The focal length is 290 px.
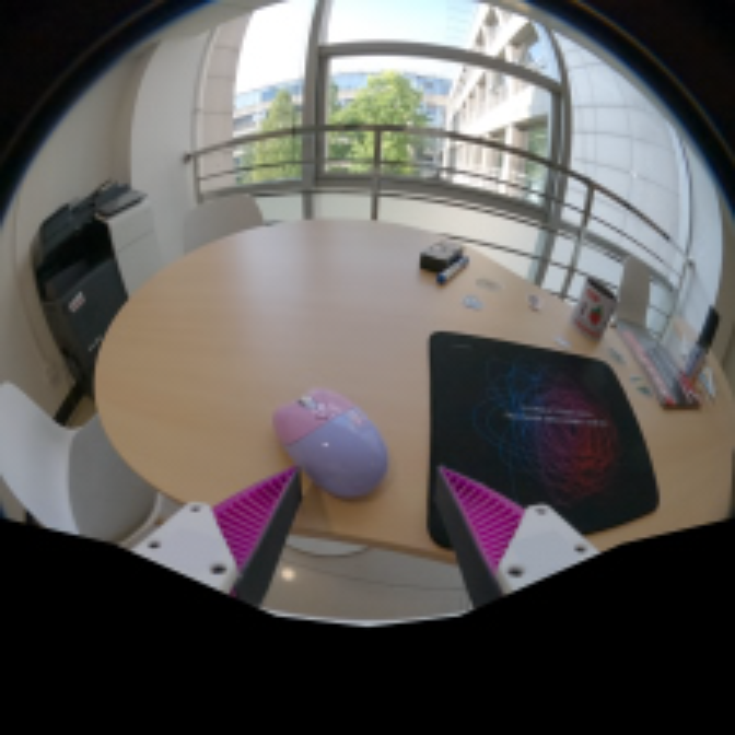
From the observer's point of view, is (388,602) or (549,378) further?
(388,602)

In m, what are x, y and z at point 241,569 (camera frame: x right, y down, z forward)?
(-0.038, 0.060, 0.063)

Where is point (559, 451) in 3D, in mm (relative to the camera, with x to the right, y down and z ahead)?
(180, 80, 217)

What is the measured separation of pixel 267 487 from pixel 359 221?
77.7cm

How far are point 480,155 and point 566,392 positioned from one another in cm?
156.8

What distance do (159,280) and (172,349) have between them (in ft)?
1.000

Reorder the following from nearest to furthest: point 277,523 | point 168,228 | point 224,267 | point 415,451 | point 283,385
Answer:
point 277,523 < point 415,451 < point 283,385 < point 224,267 < point 168,228

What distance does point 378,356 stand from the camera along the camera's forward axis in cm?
30.7

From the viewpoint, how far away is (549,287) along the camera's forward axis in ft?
5.161

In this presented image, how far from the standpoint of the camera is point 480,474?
0.205m

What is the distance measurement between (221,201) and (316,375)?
1120 mm

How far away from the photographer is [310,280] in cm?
43.8

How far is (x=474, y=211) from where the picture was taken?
4.626 feet

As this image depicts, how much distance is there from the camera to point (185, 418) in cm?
22.9

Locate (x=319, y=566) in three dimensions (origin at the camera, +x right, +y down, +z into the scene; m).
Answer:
(-0.158, 0.654, 0.764)

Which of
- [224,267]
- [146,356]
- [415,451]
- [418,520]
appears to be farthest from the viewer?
[224,267]

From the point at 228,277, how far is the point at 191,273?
0.110 meters

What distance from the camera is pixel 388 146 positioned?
1.241 meters

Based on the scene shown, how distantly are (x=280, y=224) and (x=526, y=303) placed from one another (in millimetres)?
659

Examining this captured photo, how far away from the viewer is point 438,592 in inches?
27.36

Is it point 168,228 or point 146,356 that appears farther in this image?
point 168,228

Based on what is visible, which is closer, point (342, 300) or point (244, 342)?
point (244, 342)

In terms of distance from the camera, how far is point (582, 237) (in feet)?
4.094
